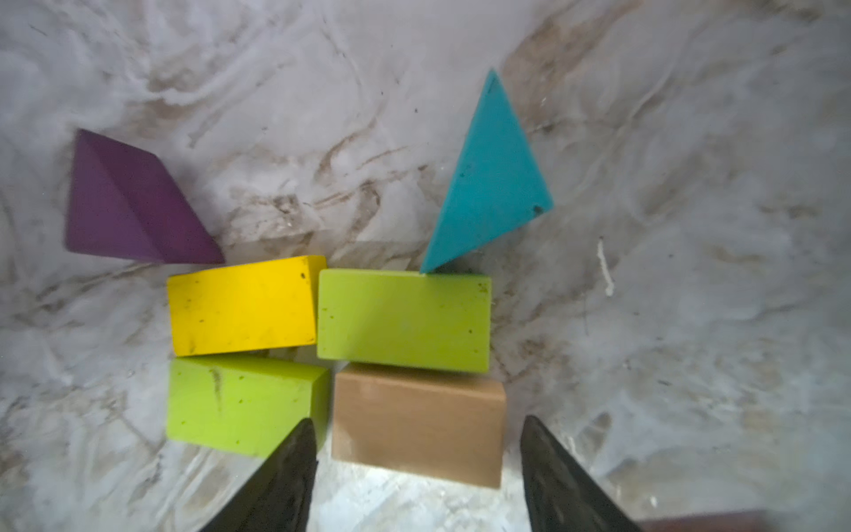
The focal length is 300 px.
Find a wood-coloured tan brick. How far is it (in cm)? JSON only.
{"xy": [415, 400], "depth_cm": 9.6}
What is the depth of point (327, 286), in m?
0.105
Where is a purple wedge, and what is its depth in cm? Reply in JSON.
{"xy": [125, 202], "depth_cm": 10.2}
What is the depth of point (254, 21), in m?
0.125
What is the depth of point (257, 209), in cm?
12.5
